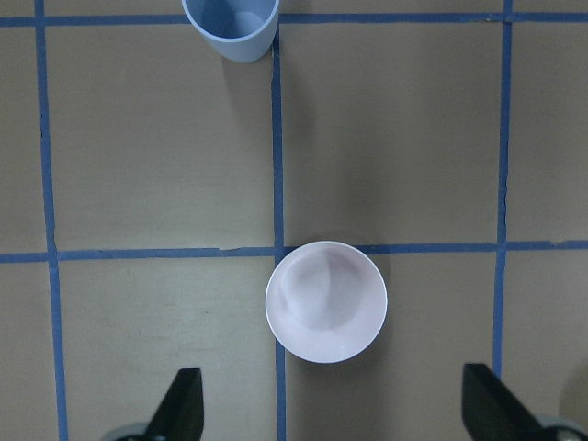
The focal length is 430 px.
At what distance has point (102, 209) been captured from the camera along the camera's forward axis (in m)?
0.45

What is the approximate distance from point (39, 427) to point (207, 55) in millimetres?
444

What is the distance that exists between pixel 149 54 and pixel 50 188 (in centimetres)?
17.4

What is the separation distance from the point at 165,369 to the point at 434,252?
31.9 centimetres

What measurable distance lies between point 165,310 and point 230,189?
149mm

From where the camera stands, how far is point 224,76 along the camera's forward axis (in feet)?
1.45

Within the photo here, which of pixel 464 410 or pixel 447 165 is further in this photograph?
pixel 447 165

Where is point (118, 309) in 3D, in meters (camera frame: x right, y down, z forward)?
(-0.192, 0.094, 0.460)

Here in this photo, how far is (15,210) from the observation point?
17.66 inches

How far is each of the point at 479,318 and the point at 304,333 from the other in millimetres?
193

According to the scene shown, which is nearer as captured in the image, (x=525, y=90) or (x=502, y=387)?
(x=502, y=387)

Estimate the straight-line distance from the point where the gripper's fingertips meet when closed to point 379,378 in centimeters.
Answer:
34.1

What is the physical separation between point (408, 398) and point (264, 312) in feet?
0.61

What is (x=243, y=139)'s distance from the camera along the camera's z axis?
1.466ft

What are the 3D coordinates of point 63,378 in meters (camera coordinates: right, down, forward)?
(-0.254, 0.171, 0.465)

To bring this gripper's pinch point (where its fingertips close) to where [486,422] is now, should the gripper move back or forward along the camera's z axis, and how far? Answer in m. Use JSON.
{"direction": "back", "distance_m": 0.033}

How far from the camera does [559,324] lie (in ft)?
1.54

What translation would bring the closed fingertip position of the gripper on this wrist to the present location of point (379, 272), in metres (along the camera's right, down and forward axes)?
(0.071, -0.007, 0.264)

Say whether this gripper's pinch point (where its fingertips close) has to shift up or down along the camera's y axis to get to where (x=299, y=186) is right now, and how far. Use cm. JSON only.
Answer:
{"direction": "up", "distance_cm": 9.6}

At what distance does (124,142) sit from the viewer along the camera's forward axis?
1.460ft

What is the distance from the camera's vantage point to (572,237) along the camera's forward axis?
1.516 ft

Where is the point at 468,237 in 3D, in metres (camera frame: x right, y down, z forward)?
(0.185, 0.016, 0.460)

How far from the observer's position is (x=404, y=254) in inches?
18.12

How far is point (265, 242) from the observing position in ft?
1.50

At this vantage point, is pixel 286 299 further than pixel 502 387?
Yes
